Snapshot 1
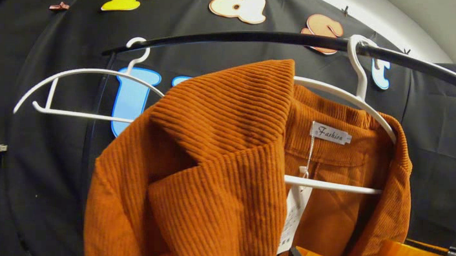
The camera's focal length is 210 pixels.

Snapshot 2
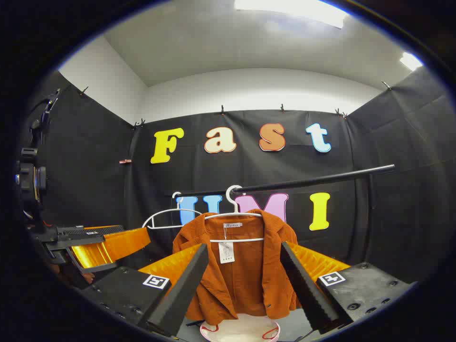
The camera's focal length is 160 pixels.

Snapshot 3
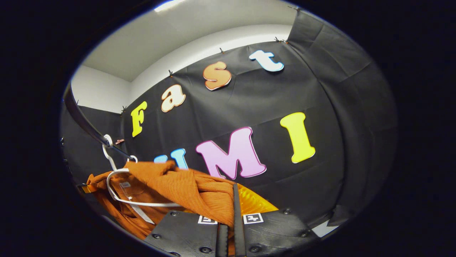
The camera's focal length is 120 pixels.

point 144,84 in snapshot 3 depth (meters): 1.287
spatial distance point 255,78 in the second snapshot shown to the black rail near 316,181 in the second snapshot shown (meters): 2.018
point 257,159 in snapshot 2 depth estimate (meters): 1.026
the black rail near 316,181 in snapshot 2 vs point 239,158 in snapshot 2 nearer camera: black rail near 316,181 in snapshot 2
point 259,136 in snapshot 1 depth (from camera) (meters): 0.116
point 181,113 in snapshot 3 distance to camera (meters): 0.718
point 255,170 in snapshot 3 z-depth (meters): 0.548
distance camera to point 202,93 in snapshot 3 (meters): 0.710
